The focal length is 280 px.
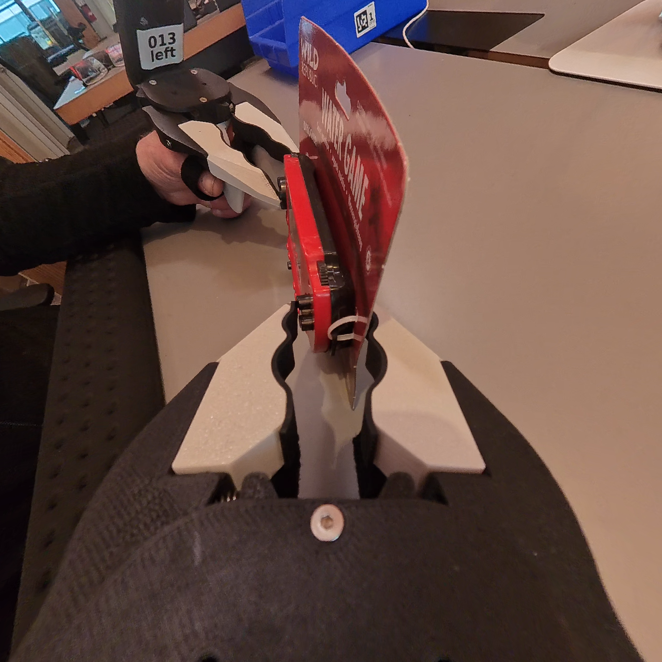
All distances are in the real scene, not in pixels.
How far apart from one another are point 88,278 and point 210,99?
24.0 centimetres

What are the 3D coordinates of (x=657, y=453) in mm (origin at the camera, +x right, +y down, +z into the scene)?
(150, 56, 128)

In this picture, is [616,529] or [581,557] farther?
[616,529]

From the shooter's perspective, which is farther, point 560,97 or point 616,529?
point 560,97

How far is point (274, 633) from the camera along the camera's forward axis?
0.038 m

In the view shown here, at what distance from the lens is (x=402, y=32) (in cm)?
48.4

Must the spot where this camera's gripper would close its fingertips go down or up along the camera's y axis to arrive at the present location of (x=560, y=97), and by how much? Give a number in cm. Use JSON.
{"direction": "up", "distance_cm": 21.6}

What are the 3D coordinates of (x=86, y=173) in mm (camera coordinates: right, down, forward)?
(-262, -169, 298)

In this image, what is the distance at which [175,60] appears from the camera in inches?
9.57

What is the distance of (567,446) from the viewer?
0.139m

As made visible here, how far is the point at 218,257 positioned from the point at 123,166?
14.1 centimetres

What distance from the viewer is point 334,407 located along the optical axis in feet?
0.603

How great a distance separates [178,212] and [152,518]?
0.391 m

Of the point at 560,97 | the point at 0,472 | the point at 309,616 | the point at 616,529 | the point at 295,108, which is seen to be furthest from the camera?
the point at 295,108

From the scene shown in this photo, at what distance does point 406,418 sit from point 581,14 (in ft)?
1.867

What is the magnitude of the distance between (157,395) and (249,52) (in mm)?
838

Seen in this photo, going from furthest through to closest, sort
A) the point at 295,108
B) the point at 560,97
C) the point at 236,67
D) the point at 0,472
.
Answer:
1. the point at 236,67
2. the point at 295,108
3. the point at 560,97
4. the point at 0,472

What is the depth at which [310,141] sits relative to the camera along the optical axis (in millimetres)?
172

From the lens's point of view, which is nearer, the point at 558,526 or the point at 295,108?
the point at 558,526

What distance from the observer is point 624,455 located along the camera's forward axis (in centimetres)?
13.1

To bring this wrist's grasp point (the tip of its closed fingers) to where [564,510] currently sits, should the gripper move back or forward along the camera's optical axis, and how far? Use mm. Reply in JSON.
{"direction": "back", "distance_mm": 97}

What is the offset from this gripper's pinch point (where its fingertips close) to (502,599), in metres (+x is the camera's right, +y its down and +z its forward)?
(0.025, 0.055, -0.111)

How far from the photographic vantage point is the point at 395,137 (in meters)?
0.075

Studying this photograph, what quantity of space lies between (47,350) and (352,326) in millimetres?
350

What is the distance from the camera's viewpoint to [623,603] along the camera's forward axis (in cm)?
10.9

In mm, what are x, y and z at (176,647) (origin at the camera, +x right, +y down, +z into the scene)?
(-21, 42, 37)

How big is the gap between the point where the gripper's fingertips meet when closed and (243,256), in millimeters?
183
